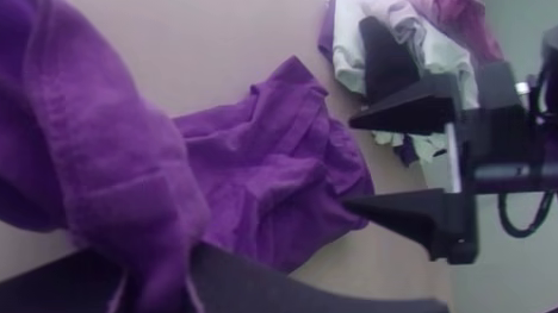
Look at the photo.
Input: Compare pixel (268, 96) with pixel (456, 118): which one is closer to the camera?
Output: pixel (456, 118)
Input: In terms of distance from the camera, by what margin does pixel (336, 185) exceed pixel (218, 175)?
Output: approx. 64 mm
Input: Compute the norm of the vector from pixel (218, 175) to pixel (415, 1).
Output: approx. 419 mm
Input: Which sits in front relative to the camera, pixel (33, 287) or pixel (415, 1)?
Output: pixel (33, 287)
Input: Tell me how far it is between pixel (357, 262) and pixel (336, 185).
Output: approx. 157 mm
